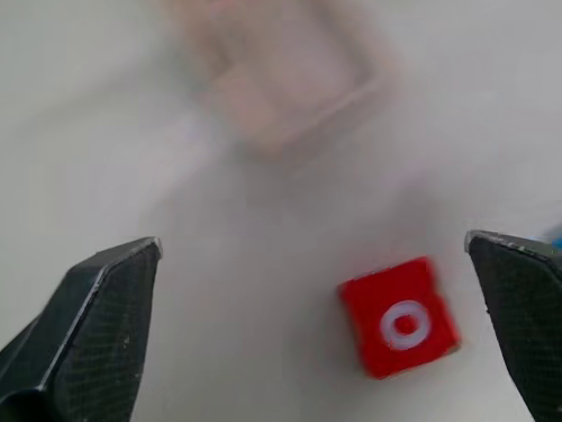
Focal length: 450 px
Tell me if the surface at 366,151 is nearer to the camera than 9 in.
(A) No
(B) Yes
B
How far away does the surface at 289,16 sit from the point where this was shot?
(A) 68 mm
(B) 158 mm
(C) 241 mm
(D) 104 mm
B
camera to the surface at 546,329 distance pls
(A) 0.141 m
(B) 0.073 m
B
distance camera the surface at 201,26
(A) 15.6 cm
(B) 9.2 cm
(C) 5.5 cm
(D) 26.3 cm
A
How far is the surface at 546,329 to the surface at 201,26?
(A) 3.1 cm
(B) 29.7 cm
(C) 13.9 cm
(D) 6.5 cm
C
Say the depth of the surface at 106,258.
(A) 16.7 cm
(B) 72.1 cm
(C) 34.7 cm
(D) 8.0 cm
D
